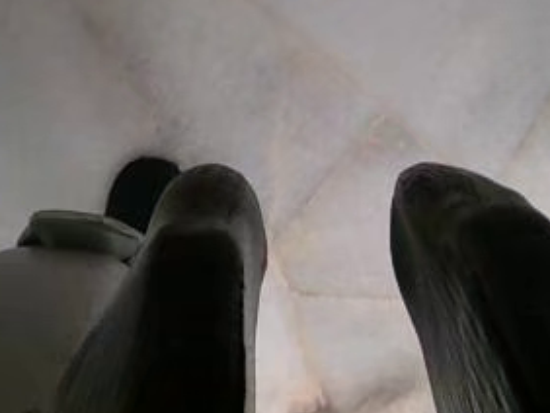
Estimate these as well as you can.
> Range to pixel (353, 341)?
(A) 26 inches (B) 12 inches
A
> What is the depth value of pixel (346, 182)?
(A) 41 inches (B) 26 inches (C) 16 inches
B
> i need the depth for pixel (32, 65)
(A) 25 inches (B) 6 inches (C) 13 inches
A
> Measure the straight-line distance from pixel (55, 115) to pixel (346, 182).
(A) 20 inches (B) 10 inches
B
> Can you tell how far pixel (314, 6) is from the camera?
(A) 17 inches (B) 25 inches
B
